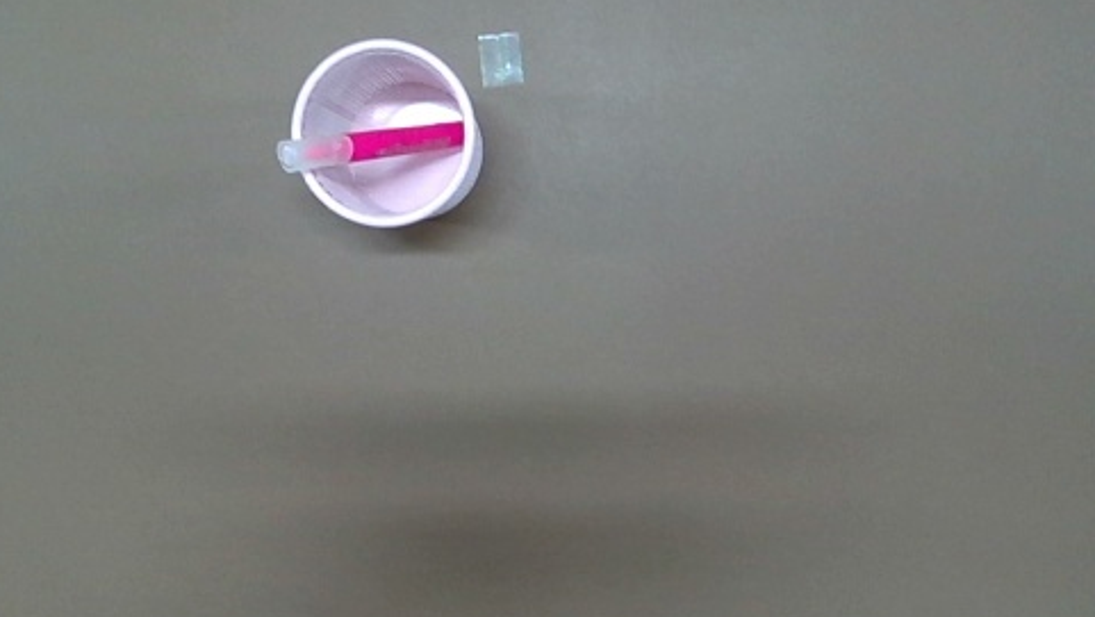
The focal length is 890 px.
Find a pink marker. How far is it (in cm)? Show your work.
Location: (319, 153)
Edges: (278, 158), (463, 134)
Size in pixels = sqrt((463 - 278)^2 + (158 - 134)^2) = 187 px
Actual size: about 9.8 cm
Depth = focal length * actual size / size in pixels = 890 * 9.8 / 187 = 46.6 cm
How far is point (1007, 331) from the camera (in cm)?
52.0
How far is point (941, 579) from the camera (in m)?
0.54
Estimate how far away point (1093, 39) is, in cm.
49.7
